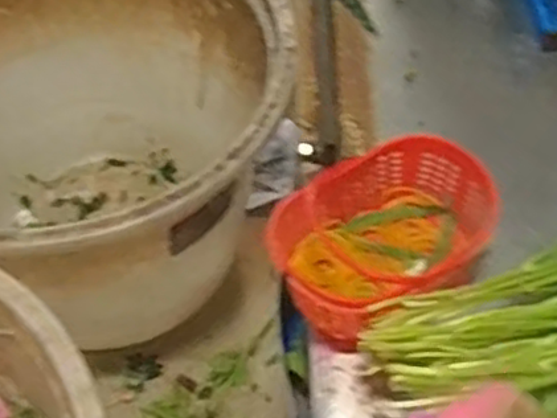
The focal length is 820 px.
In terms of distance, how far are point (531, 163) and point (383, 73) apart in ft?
0.650

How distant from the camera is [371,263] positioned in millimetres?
765

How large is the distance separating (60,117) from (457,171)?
1.200 meters

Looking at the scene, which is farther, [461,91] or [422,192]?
[461,91]

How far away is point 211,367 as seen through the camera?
5.089ft

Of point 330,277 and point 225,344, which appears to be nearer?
point 330,277

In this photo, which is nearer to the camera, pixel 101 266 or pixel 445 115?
pixel 445 115

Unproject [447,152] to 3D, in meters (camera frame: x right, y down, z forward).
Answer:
(0.154, -0.051, 0.750)

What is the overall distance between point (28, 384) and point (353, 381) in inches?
23.85

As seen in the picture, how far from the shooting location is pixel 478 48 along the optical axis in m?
0.950

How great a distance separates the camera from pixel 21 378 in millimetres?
1151

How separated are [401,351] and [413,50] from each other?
0.442 m

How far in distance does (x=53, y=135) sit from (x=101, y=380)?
565mm

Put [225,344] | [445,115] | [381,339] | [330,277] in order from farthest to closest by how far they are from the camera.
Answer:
[225,344] > [445,115] > [330,277] > [381,339]

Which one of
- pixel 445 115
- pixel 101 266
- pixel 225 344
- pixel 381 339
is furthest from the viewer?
pixel 225 344

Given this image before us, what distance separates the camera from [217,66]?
5.236ft

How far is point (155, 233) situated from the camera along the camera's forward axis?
1.198m

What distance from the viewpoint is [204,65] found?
162.7 cm

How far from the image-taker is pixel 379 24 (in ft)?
3.198

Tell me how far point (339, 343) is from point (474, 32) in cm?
43.8

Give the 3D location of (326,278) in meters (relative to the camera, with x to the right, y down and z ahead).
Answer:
(0.044, 0.064, 0.766)

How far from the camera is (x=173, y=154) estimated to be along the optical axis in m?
1.855

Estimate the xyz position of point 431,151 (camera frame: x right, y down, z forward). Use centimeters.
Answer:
(13.9, -5.2, 74.8)
